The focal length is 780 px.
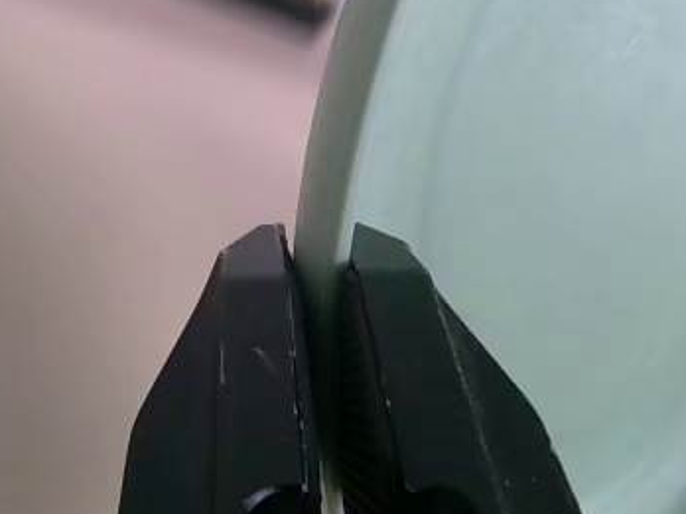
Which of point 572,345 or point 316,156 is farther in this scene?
point 572,345

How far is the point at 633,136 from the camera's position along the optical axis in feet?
0.495

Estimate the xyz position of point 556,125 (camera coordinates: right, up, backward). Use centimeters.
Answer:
(3.5, 2.2, -13.4)

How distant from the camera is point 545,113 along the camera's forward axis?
0.431 ft

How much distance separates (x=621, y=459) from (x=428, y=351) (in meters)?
0.123

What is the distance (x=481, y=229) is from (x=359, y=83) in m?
0.056

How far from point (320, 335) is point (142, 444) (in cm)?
2.4

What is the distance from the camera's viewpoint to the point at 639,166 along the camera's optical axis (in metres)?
0.155

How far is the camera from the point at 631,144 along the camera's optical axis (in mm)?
151

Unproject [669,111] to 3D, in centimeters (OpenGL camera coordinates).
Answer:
(6.2, 2.8, -15.7)

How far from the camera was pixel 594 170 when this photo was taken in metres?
0.144

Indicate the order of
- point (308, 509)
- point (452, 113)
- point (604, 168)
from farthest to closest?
point (604, 168)
point (452, 113)
point (308, 509)

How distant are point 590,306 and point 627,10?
0.179ft

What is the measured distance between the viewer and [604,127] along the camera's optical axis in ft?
0.469

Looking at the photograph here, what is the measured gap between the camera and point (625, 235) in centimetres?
15.8

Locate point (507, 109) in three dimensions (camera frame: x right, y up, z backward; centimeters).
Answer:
(2.6, 2.3, -12.6)

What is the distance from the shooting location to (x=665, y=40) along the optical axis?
5.92 inches

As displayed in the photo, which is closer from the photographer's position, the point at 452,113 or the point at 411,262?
the point at 411,262

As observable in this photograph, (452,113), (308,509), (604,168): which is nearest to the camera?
(308,509)

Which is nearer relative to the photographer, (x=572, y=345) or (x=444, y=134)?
(x=444, y=134)

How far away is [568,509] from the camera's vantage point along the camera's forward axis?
0.067m

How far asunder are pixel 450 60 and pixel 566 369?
69mm

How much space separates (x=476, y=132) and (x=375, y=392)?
0.063 metres
